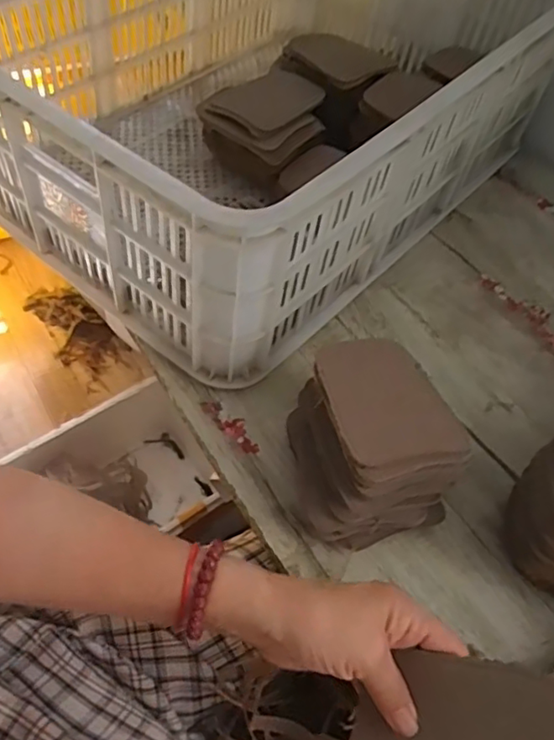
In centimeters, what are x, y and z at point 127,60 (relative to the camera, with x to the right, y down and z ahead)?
(-19.8, -40.2, 80.1)

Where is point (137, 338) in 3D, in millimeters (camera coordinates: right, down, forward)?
(-139, -31, 589)

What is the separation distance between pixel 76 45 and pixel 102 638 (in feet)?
2.14

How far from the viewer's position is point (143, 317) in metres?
0.59

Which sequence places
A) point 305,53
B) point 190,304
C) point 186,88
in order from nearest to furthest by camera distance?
point 190,304 → point 305,53 → point 186,88

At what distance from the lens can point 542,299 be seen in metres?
0.69

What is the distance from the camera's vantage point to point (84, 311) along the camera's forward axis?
1.37 meters

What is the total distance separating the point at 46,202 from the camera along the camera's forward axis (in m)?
0.58

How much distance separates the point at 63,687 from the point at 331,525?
220 mm

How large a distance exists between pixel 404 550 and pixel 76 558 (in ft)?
0.87

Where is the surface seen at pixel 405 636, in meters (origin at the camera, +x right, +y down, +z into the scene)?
(0.073, 0.153, 0.342)

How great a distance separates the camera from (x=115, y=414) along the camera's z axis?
3.291 feet

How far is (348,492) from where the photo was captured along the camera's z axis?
426 mm

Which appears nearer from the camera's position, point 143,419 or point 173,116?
point 173,116

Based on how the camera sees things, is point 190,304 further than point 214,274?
Yes

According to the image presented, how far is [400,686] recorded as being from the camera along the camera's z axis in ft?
1.12

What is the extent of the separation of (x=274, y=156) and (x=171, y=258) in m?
0.26

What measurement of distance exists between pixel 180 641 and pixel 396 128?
1.393ft

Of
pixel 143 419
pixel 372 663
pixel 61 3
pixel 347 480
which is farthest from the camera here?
pixel 143 419

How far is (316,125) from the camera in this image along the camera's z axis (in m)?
0.71

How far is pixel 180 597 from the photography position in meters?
0.33

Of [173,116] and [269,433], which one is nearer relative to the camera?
[269,433]

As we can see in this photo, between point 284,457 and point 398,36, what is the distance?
0.72 m
